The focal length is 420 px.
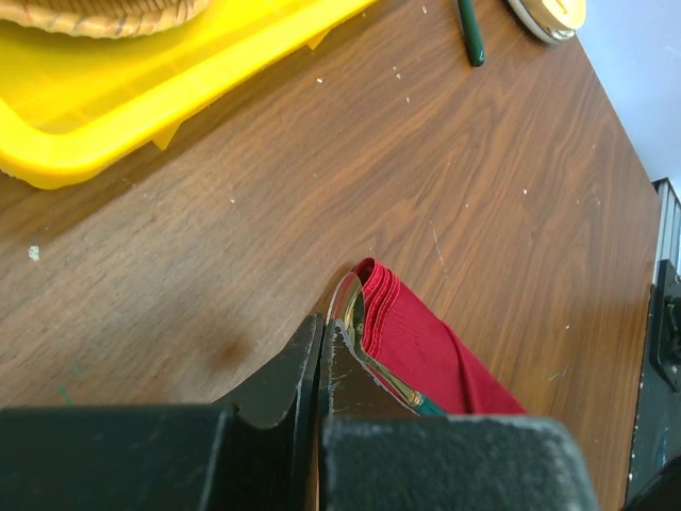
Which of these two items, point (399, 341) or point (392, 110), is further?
point (392, 110)

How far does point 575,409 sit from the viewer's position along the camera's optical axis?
386 millimetres

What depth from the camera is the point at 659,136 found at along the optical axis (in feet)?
2.29

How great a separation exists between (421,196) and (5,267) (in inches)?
9.75

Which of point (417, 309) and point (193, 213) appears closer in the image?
point (193, 213)

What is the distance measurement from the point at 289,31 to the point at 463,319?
22.6 cm

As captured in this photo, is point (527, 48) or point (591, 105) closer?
point (527, 48)

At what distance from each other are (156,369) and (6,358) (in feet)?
0.17

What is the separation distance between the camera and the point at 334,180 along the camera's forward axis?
0.26 meters

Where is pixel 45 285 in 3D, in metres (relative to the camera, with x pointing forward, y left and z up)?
(0.160, 0.118, -0.011)

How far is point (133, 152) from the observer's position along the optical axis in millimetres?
191

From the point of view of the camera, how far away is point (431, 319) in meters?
0.28

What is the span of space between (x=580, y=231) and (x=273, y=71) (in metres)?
0.39

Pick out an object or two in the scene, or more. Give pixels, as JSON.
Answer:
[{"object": "spoon", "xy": [350, 309]}]

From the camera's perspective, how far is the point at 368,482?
0.098 feet

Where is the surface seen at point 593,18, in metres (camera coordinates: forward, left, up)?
(0.641, -0.384, 0.375)

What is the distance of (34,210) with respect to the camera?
16.3 centimetres

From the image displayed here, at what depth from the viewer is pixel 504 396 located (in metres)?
0.30
